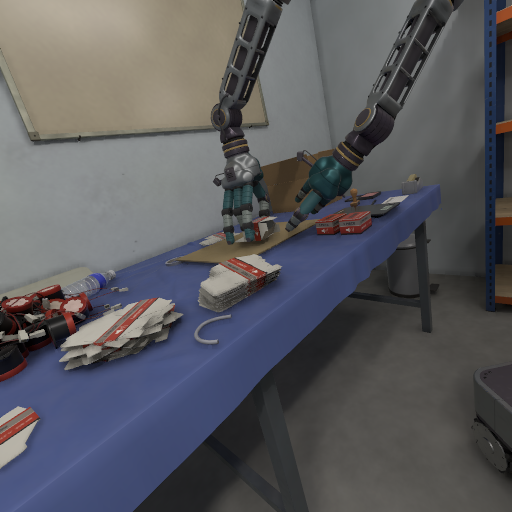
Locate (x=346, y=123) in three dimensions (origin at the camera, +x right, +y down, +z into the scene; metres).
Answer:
(0.685, -1.003, 2.072)

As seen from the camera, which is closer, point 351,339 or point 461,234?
point 351,339

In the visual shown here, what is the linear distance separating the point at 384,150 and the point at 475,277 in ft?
3.501

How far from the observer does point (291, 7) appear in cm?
180.7

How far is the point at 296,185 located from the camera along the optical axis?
1.430 m

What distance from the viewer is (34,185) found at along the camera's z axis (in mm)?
911

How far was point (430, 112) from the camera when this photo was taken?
1.710 meters

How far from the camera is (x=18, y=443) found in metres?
0.311

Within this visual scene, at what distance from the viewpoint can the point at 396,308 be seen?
1718mm

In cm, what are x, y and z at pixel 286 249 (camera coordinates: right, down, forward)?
(9.2, -2.0, 82.1)

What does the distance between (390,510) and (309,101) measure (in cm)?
220.0

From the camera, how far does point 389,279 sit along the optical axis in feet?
6.153

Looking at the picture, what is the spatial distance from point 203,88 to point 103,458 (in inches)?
58.31

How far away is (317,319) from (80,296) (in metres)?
0.573

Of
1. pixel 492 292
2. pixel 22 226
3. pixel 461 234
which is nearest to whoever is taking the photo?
pixel 22 226

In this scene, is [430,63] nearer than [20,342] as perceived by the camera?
No

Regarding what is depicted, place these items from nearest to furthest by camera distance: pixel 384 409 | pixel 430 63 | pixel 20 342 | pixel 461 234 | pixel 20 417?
pixel 20 417, pixel 20 342, pixel 384 409, pixel 430 63, pixel 461 234

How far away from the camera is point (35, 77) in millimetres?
895

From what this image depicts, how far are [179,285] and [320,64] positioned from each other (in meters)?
2.130

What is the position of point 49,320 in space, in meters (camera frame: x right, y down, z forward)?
(-0.408, 0.128, 0.541)

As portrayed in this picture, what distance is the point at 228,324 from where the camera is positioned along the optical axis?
46.6 cm

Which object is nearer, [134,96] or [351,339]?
[134,96]

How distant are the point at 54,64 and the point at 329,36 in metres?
1.816
